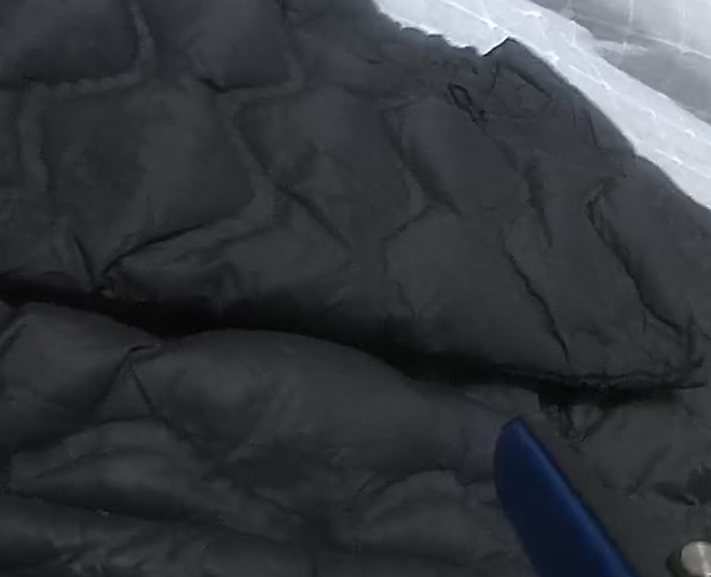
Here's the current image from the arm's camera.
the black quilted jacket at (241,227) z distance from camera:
7in
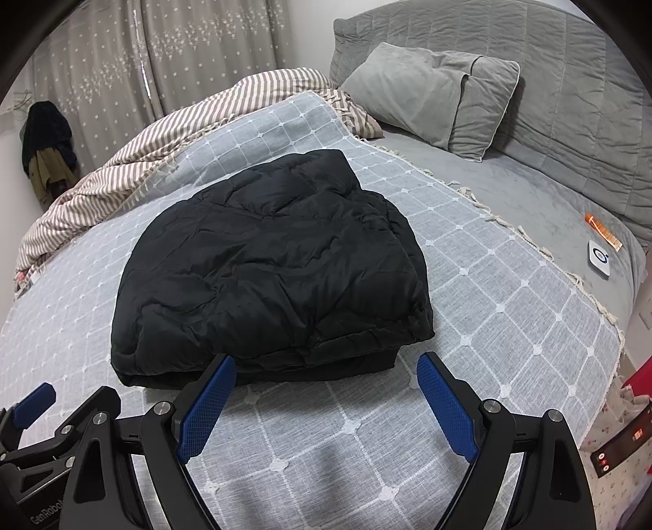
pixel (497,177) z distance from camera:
20in
